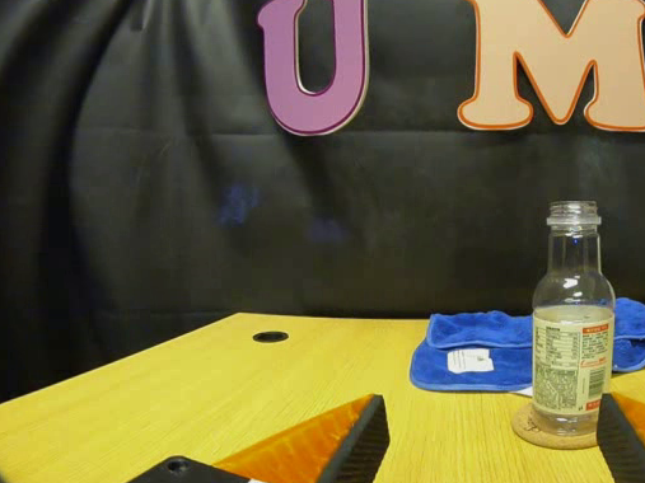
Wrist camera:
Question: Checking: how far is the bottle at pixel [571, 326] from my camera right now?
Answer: 0.219 meters.

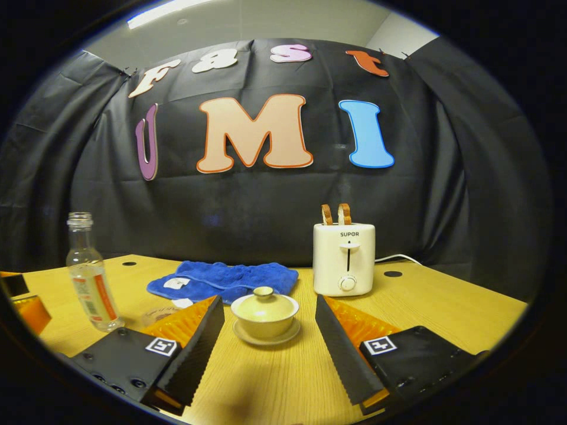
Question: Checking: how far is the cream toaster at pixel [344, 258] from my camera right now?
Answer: 0.351 meters.

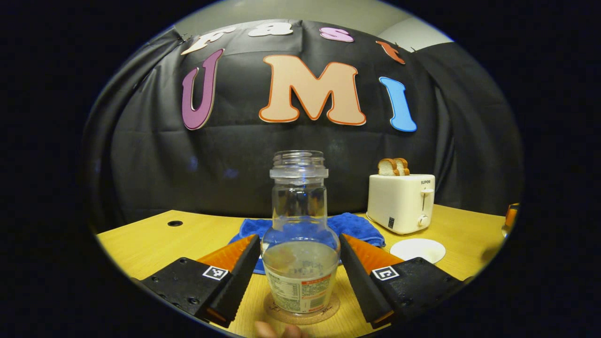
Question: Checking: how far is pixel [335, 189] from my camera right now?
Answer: 0.458 meters.

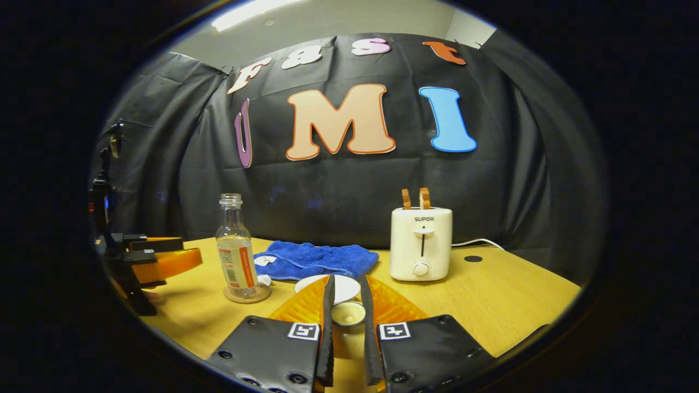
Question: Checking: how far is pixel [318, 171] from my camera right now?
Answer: 0.595 meters.

